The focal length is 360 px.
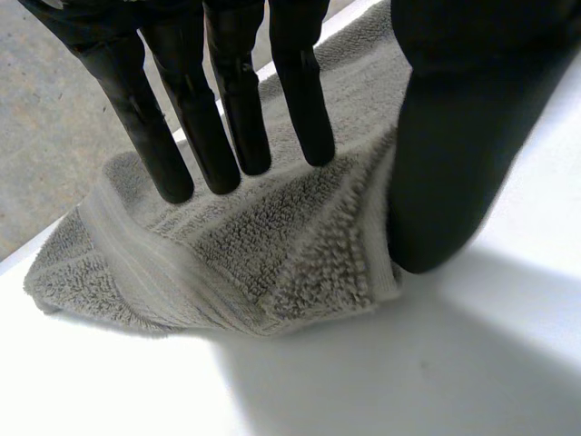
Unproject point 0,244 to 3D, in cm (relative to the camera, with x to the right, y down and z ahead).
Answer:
(-48.9, 4.0, 59.4)

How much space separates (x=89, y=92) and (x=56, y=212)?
0.216m

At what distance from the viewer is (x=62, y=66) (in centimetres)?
57.4

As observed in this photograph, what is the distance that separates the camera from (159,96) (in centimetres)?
65.0

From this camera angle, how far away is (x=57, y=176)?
0.609 m

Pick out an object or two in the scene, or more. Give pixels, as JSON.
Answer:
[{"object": "bunched towel", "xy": [273, 255]}]

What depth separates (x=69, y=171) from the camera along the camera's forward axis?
615 millimetres

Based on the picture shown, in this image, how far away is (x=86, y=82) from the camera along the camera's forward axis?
59.5 cm

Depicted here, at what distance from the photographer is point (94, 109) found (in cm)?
61.0

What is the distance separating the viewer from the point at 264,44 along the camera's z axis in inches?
28.35

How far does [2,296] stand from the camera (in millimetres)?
437

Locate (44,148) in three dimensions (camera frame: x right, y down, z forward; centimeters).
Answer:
(-41.3, -12.1, 59.0)
